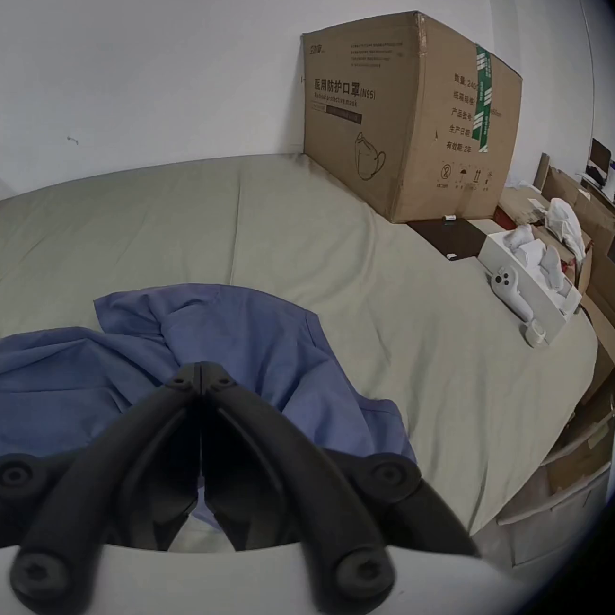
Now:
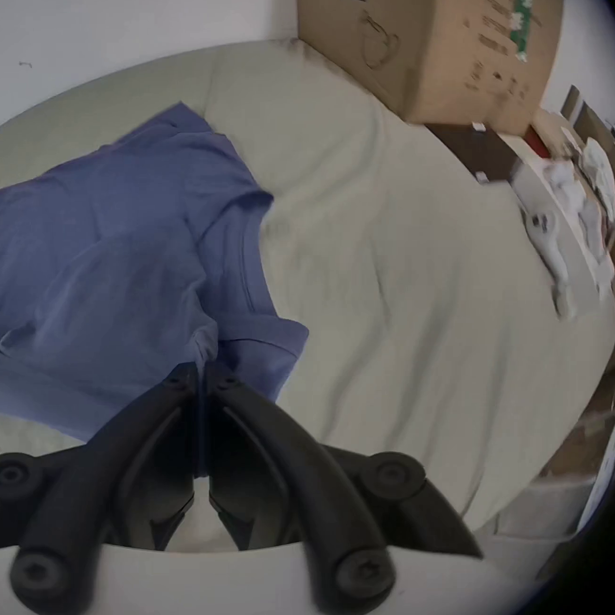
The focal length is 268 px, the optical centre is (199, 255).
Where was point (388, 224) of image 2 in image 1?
[380, 297]
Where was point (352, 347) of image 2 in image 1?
[364, 378]
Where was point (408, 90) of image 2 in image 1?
[392, 196]
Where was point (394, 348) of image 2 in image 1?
[395, 378]
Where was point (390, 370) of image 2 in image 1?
[394, 392]
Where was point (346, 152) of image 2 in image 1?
[346, 248]
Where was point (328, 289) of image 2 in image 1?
[342, 341]
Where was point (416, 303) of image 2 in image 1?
[406, 347]
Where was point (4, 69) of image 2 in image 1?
[49, 140]
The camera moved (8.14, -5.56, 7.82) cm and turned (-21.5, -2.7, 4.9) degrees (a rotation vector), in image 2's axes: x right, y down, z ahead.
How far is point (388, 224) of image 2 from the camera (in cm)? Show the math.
In image 1: (380, 297)
Lens distortion: too large to triangulate
Depth by eye ≈ 26.1 cm
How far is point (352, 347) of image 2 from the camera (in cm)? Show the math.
In image 1: (364, 378)
Lens distortion: too large to triangulate
Depth by eye ≈ 20.6 cm
